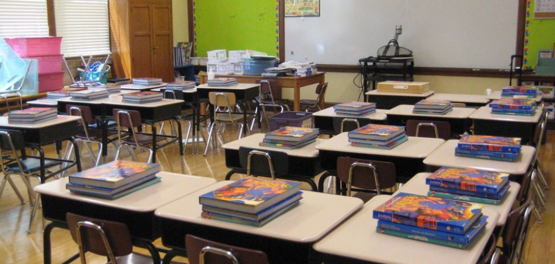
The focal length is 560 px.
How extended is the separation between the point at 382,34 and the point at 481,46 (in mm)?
1473

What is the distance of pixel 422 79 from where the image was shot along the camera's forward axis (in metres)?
8.44

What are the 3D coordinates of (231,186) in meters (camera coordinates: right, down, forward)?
(-0.19, 0.22, 2.30)

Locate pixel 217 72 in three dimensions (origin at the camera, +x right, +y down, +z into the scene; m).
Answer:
(-0.93, -0.93, 8.69)

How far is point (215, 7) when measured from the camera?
1017cm

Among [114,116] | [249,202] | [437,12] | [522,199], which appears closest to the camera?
[249,202]

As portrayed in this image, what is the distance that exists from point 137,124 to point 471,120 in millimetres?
3007

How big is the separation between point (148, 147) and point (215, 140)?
1703mm

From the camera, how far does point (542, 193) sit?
470 cm

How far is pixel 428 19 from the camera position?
821 centimetres

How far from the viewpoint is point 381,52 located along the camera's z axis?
27.6 feet

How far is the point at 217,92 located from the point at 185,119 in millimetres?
546

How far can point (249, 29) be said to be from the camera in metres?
9.89

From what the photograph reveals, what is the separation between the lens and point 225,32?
10.1 metres

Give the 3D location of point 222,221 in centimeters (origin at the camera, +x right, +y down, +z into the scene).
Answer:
(-21, 34, 210)

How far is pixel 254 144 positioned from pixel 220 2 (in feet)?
22.9

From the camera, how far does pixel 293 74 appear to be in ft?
26.1

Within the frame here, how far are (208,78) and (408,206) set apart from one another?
20.5ft

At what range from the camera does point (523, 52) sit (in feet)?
25.3

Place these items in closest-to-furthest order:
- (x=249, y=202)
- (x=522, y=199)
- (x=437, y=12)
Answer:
(x=249, y=202)
(x=522, y=199)
(x=437, y=12)

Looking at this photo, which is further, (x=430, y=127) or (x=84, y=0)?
(x=84, y=0)

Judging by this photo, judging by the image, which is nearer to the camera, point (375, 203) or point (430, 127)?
point (375, 203)

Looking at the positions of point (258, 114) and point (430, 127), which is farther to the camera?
point (258, 114)
